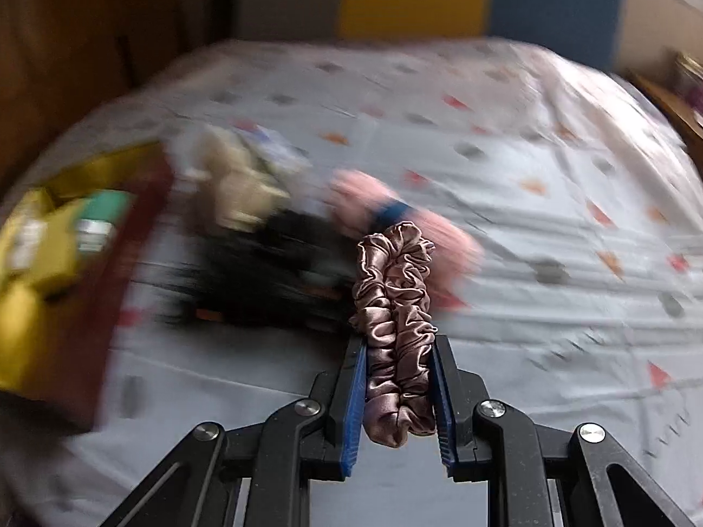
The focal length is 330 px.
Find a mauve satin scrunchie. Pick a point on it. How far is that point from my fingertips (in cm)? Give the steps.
Where the fingertips would meet: pixel (399, 348), depth ≈ 12.9 cm
Mauve satin scrunchie: pixel (391, 298), depth ≈ 12.0 cm
Ahead = object depth − fingertip depth = 12.0 − 12.9 = -0.9 cm
Right of the fingertips ≈ -0.3 cm
Down from the fingertips ≈ -2.2 cm
Total distance = √(ahead² + right² + down²) = √((-0.9)² + (-0.3)² + (-2.2)²) = 2.4 cm
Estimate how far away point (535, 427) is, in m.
0.074
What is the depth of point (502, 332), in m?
0.217
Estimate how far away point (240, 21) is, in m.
0.754
